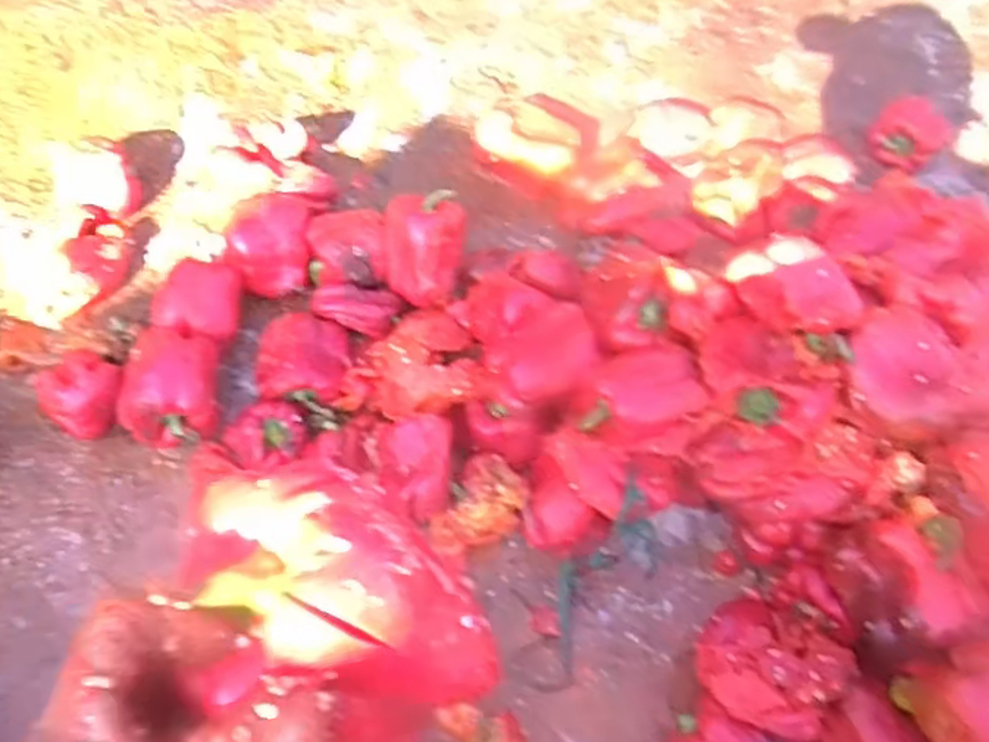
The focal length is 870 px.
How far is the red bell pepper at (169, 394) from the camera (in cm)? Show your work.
Edges: (169, 328), (169, 447)
Actual span ≈ 11.5 cm
Apparent span = 447 - 328 = 119 px
Distance from the camera = focal length · actual span / apparent span = 870 · 11.5 / 119 = 84.1 cm
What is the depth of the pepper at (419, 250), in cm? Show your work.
Edges: (424, 195), (424, 308)
Actual span ≈ 11.7 cm
Apparent span = 308 - 195 = 113 px
Distance from the camera = focal length · actual span / apparent span = 870 · 11.7 / 113 = 90.1 cm
